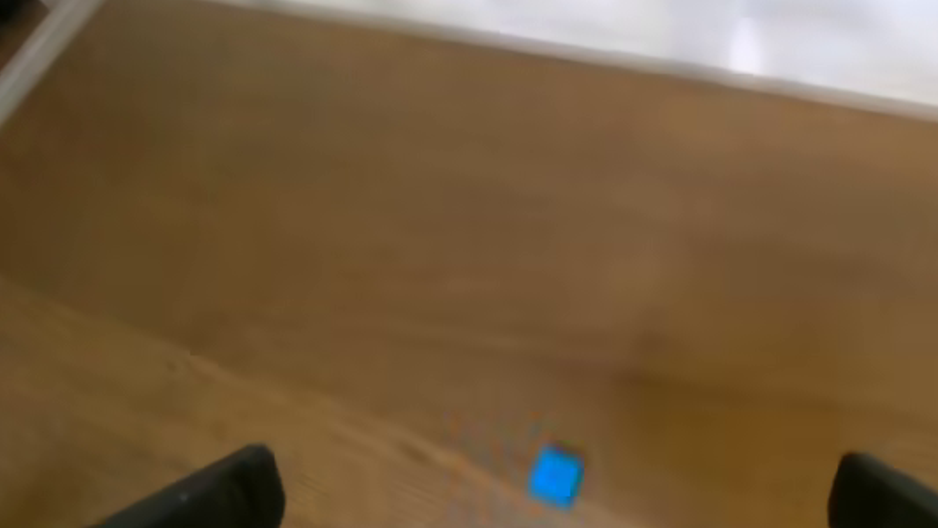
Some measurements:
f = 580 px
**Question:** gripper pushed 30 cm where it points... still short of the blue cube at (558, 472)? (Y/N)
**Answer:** N.

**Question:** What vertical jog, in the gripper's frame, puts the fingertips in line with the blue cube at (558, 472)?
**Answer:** Down 19.5 cm.

